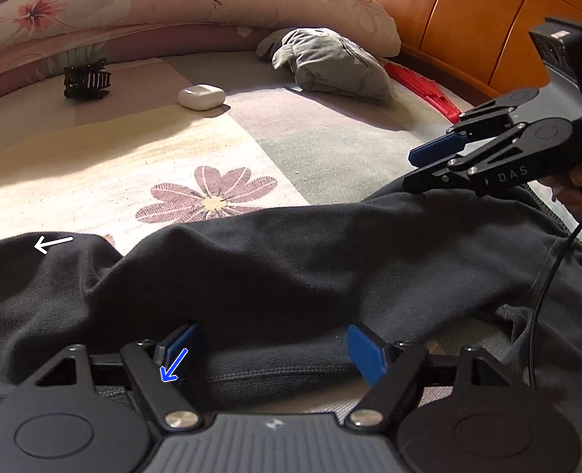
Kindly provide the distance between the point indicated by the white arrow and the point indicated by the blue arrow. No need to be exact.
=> 0.13m.
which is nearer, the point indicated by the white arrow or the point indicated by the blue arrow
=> The point indicated by the blue arrow.
